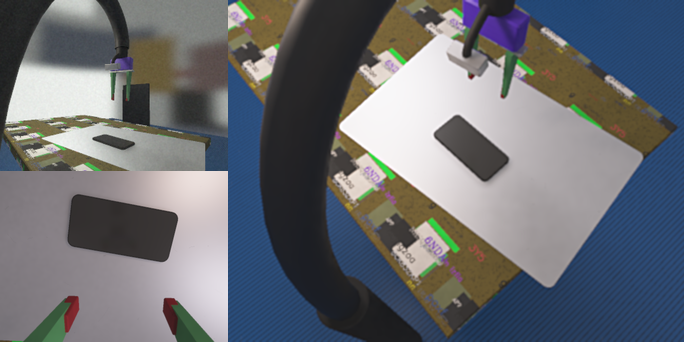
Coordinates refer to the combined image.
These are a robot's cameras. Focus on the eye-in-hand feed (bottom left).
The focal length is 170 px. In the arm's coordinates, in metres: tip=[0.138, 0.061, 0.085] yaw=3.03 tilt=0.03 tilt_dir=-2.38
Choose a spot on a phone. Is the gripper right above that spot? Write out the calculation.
Phone: pixel (121, 228)
Going straight down, the gripper lands at: (119, 259)
Gap right in the image ≈ 0.001 m
Gap up in the image ≈ 0.048 m
Image right, in the arm's axes = (cos(yaw), sin(yaw)) = (cos(3.03), sin(3.03)) = (-0.994, 0.111)
Image up, in the arm's axes = (-sin(yaw), cos(yaw)) = (-0.111, -0.994)
Move = gap right × image right + gap up × image up = 0.001 × (-0.994, 0.111) + 0.048 × (-0.111, -0.994) = (-0.006, -0.048) m
Goal = tip + move = (0.138, 0.061) + (-0.006, -0.048) = (0.132, 0.013) m
Length of the move = √((-0.006)² + (-0.048)²) = 0.048 m
Lined up (within 0.02 m)? 0.048 ≥ 0.02, so no
